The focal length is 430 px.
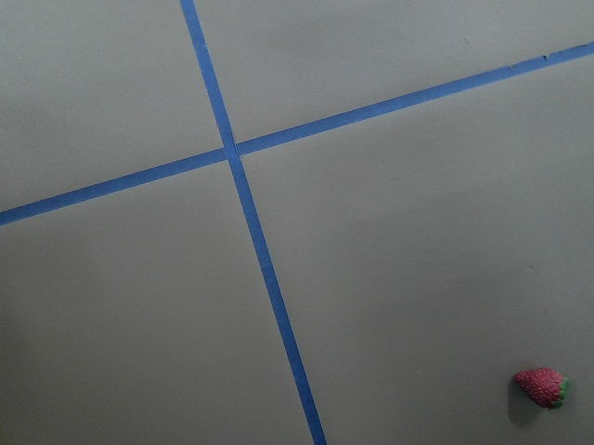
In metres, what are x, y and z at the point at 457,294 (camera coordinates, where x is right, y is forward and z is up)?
(0.129, 0.351, -0.056)

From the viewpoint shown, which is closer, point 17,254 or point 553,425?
point 17,254

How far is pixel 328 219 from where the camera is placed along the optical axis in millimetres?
344

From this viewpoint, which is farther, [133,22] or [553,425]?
[553,425]

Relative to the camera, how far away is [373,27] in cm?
34.3

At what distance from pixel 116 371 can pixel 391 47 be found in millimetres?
336

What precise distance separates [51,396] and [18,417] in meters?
0.031

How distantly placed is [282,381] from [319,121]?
0.209 meters

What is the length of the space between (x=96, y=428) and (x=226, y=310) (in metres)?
0.138

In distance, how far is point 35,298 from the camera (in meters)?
0.335

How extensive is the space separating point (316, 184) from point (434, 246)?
0.107 meters

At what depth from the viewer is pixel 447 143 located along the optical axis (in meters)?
0.348

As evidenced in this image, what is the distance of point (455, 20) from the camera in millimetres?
346

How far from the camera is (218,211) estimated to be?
34.0 centimetres

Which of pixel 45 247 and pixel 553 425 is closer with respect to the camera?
pixel 45 247

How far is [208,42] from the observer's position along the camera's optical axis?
1.106 ft

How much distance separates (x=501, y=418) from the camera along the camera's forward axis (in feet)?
1.164

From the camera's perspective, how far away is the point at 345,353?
13.68 inches

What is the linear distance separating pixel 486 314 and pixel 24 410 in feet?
1.232

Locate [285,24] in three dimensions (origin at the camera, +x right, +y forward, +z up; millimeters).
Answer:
(-10, 340, 158)

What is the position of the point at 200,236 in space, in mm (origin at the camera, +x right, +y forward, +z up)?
(-76, 340, -9)
